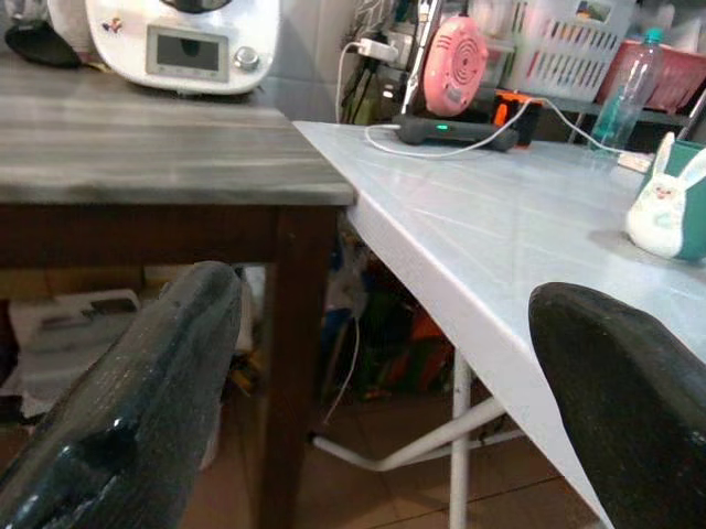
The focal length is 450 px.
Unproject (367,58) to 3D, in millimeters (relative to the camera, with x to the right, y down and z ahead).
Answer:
(21, -399, 867)

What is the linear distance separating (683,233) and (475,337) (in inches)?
8.87

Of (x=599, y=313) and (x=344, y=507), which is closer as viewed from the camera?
(x=599, y=313)

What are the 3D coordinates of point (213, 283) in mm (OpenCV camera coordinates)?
(-27, 4, 86)

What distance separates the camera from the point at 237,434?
0.93 meters

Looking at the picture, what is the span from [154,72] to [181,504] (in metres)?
0.69

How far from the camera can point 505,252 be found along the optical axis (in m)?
0.35

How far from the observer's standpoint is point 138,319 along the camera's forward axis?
0.07 meters

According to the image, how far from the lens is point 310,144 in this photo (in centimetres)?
54.3

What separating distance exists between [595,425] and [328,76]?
1.04m

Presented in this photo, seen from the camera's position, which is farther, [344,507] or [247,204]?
[344,507]

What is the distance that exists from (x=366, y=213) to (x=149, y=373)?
0.36 m

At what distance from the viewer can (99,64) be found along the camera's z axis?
0.75 metres

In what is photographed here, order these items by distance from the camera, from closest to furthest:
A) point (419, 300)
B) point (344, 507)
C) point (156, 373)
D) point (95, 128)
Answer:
point (156, 373), point (419, 300), point (95, 128), point (344, 507)

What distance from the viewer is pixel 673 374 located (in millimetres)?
64

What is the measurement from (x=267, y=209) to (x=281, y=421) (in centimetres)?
30.0

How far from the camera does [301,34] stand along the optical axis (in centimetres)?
94.2

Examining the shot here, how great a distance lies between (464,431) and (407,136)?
1.396 ft

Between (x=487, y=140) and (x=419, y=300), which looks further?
(x=487, y=140)

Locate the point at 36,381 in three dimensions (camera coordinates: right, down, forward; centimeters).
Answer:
(-48.6, 17.8, 67.9)

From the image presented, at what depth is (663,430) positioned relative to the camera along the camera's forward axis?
0.203 ft

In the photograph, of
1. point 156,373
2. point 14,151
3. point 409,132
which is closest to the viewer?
point 156,373

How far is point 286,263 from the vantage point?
0.45 m
